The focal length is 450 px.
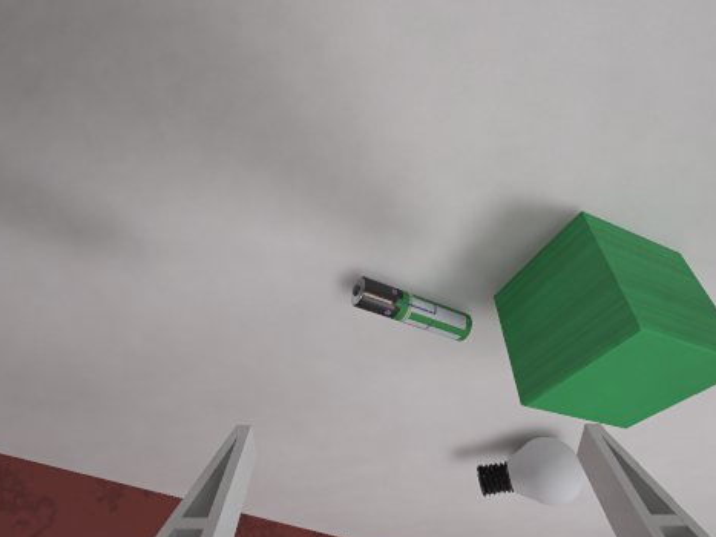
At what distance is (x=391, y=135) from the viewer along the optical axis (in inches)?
4.50

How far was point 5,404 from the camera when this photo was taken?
0.714 ft

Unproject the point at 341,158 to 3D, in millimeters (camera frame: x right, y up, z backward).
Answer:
(-4, 28, -119)

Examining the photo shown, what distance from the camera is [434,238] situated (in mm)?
140

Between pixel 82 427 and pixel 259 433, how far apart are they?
0.292 ft

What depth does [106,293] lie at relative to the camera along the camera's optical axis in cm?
15.9

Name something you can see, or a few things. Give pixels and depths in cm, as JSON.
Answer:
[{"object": "battery", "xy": [410, 309], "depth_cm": 15.1}, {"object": "bulb", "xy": [537, 473], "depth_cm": 22.8}, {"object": "block", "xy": [612, 327], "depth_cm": 10.9}]

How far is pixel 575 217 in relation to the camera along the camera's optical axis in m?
0.132

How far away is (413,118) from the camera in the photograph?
0.111 metres

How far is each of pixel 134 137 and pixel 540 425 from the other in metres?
0.230

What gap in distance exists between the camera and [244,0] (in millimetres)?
93

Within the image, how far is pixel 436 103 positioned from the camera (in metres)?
0.108

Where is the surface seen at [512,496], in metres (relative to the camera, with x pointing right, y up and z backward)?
(0.117, -0.170, -0.330)

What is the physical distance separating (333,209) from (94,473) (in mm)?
262

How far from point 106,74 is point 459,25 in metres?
0.077
